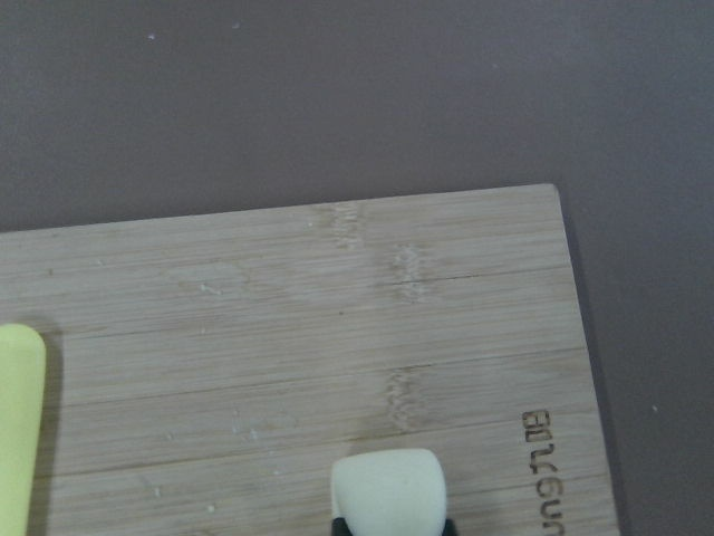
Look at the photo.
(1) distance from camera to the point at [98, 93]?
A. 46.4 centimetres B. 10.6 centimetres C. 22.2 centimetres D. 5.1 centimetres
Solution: C. 22.2 centimetres
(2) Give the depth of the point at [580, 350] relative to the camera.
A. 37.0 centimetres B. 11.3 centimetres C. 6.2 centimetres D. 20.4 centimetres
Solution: D. 20.4 centimetres
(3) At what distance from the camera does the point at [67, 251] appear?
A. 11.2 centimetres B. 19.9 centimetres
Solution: B. 19.9 centimetres
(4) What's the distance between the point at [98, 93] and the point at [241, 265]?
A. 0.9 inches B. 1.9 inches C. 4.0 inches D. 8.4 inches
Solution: C. 4.0 inches
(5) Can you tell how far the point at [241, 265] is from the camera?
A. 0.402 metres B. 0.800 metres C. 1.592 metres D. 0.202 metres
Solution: D. 0.202 metres
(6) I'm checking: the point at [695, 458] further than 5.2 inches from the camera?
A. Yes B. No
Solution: A. Yes
